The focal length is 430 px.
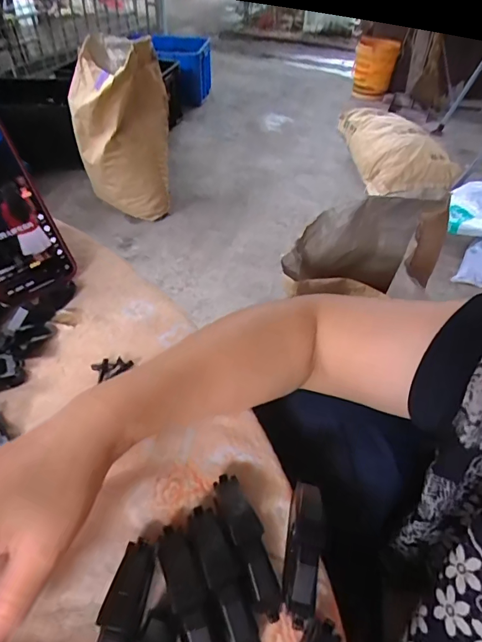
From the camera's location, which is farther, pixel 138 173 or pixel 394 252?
pixel 138 173

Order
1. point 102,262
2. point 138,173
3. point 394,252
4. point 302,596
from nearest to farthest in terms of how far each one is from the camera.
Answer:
point 302,596 < point 102,262 < point 394,252 < point 138,173

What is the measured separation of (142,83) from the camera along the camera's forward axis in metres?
1.139

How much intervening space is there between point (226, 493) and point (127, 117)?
1.218 meters

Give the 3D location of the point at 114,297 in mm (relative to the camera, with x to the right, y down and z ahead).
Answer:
(-119, -22, 401)

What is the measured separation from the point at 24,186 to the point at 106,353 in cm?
16.8

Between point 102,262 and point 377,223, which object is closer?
point 102,262

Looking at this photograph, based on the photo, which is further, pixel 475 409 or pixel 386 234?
pixel 386 234

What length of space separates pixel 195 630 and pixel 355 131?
223.2cm

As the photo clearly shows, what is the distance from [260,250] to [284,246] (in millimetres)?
91

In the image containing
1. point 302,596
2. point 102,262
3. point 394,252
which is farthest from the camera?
point 394,252

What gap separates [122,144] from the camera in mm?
1290

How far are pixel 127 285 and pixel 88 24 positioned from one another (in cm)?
173.8

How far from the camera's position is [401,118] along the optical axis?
7.408 feet

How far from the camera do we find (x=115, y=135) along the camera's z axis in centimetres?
126.3

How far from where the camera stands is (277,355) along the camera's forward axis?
12.67 inches

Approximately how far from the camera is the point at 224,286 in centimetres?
140.0

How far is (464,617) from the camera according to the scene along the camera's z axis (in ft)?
0.812

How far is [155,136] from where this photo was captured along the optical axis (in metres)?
1.315

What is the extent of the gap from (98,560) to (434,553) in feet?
0.815

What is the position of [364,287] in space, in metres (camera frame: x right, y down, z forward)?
(0.197, -0.053, 0.683)

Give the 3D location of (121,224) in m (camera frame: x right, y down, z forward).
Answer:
(-0.412, -0.332, 1.474)

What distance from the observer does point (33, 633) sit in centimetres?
22.5
